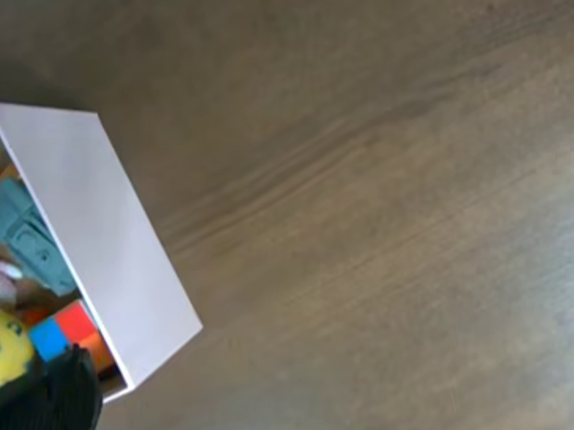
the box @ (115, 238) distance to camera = 35.8 centimetres.
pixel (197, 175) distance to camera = 39.3 centimetres.
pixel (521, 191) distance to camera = 34.1 centimetres.
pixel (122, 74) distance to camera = 39.7 centimetres.
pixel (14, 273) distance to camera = 43.1 centimetres.
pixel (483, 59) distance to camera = 33.5 centimetres.
